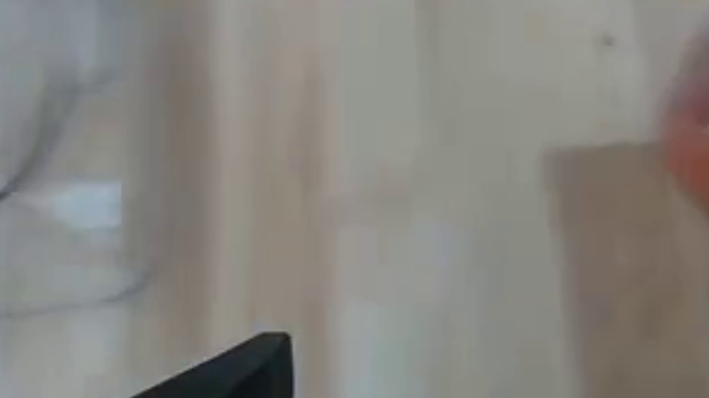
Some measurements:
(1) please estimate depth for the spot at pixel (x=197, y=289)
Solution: 29.5 centimeters from the camera.
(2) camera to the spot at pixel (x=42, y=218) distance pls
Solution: The spot at pixel (x=42, y=218) sits about 31.5 centimeters away.
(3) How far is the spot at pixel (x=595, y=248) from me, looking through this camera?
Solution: Estimated at 28.0 centimeters.
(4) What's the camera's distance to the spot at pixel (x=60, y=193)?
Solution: Looks like 31.9 centimeters.
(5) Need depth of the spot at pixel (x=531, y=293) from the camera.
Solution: Around 27.6 centimeters.
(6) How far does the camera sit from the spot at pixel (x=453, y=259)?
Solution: Somewhere near 28.6 centimeters.
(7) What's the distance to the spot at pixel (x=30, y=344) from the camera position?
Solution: 29.6 centimeters, roughly.
